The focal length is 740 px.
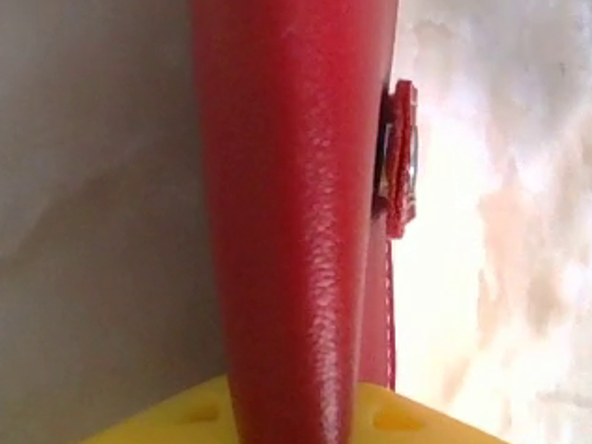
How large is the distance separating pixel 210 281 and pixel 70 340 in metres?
0.03

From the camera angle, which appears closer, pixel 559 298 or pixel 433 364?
pixel 433 364

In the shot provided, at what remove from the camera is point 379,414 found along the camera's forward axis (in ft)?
0.28

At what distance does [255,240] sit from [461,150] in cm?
13.4

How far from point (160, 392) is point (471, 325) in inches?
3.90

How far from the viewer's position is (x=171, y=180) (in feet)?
0.35

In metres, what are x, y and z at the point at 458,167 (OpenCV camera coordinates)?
(0.039, -0.013, 0.178)

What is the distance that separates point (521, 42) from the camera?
0.695 ft

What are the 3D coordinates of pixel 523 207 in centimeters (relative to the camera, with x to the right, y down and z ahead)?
(6.5, -0.4, 21.1)

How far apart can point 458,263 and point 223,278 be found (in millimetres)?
129

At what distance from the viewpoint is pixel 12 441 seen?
0.286 ft

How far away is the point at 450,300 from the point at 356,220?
0.12 m

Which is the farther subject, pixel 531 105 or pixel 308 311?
pixel 531 105

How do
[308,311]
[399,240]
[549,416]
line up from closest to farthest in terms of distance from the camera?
1. [308,311]
2. [399,240]
3. [549,416]

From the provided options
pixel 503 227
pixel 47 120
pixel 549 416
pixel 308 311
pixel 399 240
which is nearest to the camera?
pixel 308 311

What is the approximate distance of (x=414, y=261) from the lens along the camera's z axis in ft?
0.53

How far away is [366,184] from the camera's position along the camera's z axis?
0.06 meters

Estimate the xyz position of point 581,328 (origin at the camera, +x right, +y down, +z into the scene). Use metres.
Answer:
(0.095, 0.035, 0.250)

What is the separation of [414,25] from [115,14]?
84 millimetres

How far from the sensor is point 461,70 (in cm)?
18.1

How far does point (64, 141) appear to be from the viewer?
0.301 ft

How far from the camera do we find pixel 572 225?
0.24m

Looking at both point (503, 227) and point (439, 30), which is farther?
point (503, 227)
